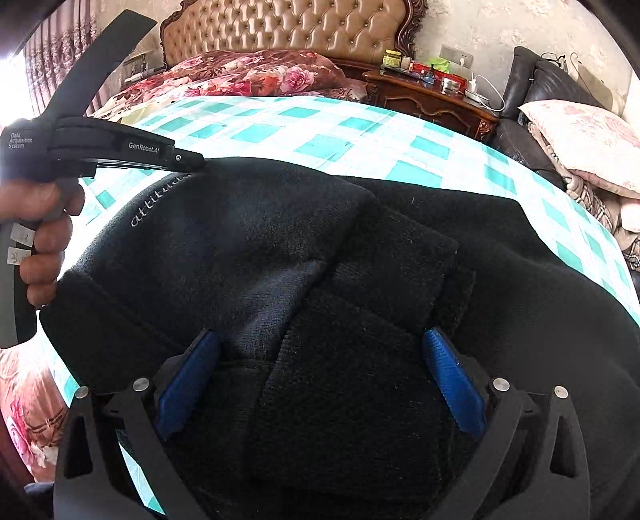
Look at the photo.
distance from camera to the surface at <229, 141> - 12.2 inches.
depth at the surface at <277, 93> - 30.6 inches.
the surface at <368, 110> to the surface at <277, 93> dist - 23.3 inches.
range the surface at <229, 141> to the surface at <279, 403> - 13.6 inches.
